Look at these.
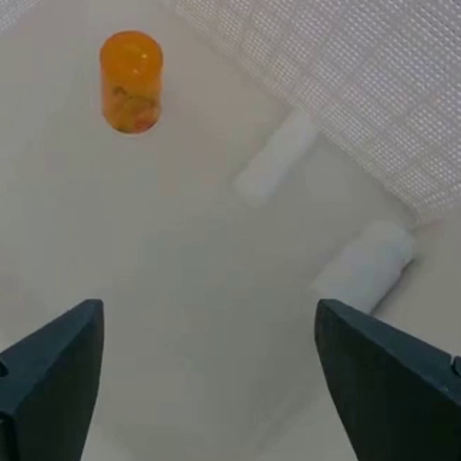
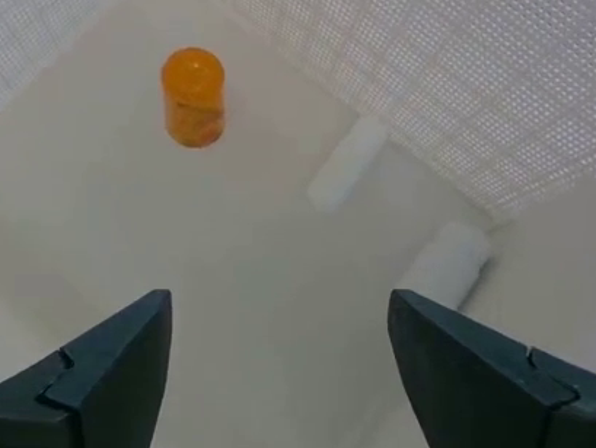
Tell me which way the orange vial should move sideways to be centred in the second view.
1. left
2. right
2
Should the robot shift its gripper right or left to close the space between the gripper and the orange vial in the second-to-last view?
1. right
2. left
2
